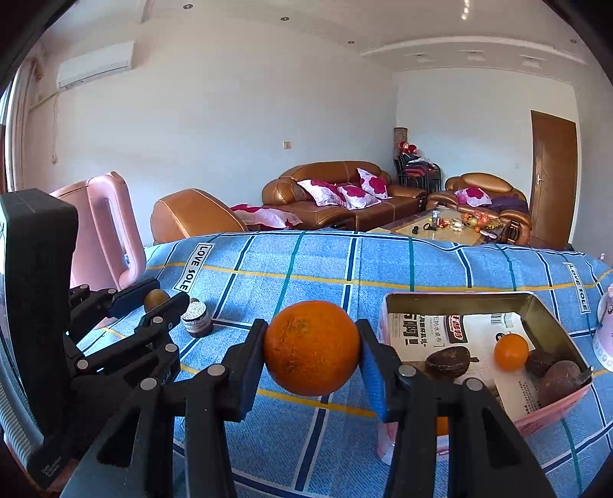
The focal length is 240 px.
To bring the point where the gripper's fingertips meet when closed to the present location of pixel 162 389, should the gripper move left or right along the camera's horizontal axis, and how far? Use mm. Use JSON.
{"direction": "left", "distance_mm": 57}

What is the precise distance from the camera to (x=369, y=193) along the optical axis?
254.5 cm

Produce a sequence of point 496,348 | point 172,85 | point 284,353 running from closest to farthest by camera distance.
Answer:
point 284,353
point 496,348
point 172,85

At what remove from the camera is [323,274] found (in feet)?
0.980

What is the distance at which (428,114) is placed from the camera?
10.364 ft

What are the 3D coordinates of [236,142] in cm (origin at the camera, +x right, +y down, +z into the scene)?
(-74.1, -123.6, 209.6)

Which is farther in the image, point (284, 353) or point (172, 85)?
point (172, 85)

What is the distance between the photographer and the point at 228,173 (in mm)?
2152

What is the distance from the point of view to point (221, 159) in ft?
6.756

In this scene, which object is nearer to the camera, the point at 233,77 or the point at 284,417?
the point at 284,417

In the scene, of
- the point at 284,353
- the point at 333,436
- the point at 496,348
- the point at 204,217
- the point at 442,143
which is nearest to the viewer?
the point at 284,353

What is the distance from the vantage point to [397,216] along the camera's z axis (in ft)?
8.401

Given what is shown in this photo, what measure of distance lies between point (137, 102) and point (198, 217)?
1.612m

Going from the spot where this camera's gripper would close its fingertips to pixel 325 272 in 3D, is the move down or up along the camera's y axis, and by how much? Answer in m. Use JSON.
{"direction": "up", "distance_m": 0.026}

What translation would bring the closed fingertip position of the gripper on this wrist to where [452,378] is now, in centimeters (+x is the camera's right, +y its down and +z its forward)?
(11.7, 5.8, 2.1)

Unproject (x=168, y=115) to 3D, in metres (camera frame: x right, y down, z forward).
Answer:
(-1.290, -1.362, 1.547)

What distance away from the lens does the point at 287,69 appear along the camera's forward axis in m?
2.112

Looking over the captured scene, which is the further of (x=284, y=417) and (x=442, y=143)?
(x=442, y=143)

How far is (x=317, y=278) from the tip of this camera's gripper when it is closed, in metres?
0.169

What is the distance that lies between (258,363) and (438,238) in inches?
60.03

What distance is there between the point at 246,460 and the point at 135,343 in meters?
0.108

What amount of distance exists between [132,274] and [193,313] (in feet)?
0.427

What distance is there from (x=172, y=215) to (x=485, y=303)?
47.92 inches

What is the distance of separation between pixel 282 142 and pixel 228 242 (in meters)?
2.486

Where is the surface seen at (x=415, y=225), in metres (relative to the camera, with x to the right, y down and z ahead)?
(0.780, -0.277, 1.583)

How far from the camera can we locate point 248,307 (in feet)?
0.922

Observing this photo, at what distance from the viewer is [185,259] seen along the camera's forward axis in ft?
1.146
